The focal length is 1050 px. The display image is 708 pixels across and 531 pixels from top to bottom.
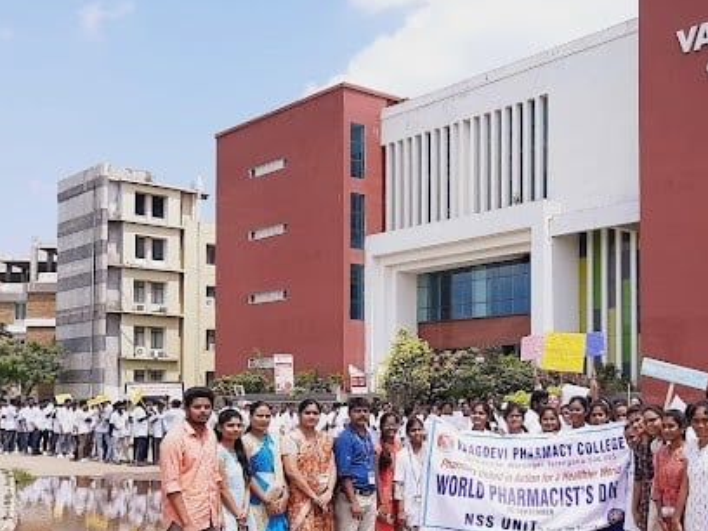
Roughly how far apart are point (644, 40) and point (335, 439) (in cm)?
2495

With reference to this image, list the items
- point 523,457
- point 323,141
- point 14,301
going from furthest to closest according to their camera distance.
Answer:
point 14,301, point 323,141, point 523,457

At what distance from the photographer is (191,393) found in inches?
299

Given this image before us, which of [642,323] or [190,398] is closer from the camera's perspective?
[190,398]

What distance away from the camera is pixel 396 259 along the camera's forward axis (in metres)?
43.5

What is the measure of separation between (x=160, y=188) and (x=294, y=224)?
2381cm

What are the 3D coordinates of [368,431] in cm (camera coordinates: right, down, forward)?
(13, 148, 931)

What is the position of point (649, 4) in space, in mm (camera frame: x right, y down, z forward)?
(8831, -7824, 30874)

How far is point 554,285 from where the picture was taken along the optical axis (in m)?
35.9

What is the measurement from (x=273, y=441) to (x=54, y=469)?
18388 mm

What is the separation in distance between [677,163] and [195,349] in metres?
45.1

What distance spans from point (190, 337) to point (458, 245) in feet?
107

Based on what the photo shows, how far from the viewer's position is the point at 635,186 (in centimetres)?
3327

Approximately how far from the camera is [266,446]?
27.4ft

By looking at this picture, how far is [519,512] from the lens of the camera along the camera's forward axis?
369 inches

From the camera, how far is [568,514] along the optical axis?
9.23 metres

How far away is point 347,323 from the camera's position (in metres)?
44.0

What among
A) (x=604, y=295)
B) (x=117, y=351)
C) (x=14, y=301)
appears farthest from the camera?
(x=14, y=301)

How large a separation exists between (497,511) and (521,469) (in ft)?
1.44

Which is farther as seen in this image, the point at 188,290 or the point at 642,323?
the point at 188,290

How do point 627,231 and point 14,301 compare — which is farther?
point 14,301

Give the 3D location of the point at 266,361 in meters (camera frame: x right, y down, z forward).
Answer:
(-3.93, 4.37, 47.90)

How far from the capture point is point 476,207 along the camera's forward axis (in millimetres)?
40788
